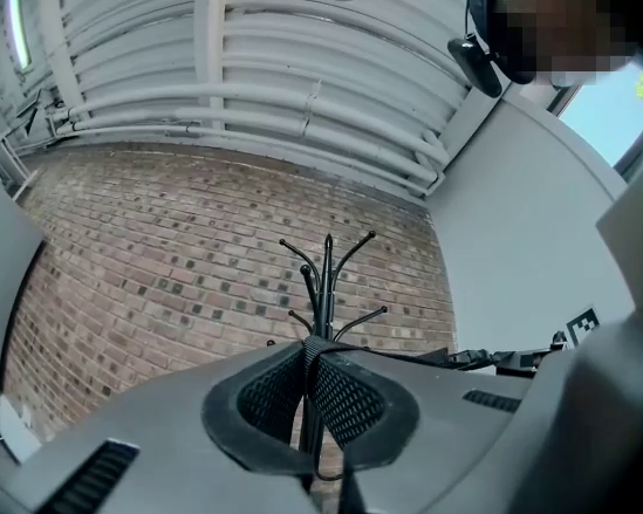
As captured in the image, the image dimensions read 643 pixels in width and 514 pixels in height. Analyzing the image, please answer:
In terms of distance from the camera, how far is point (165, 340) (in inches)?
18.93

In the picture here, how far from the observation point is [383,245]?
1037mm

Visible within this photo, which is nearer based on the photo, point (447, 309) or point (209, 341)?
point (209, 341)

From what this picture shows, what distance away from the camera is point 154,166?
2.626 ft

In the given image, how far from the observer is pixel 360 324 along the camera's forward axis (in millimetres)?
760

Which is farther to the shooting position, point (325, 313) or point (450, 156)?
point (450, 156)

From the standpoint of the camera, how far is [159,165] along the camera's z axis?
818 mm

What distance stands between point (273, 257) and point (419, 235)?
1030 mm

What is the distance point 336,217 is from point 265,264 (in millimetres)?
510

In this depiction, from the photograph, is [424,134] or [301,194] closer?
[301,194]

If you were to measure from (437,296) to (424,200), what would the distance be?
921mm

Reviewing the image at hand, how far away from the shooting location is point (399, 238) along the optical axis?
1.114 m

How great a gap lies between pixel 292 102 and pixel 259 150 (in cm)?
44.5

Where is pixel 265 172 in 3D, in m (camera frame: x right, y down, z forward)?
(-0.354, -0.548, 1.036)

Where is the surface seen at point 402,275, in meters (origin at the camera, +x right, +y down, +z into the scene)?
(0.460, 0.106, 0.972)

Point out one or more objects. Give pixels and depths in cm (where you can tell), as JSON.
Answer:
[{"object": "strap", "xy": [479, 360]}, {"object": "brick wall", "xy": [163, 264], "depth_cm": 59.7}]

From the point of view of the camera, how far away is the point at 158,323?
495 mm

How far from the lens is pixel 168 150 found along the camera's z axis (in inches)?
35.44
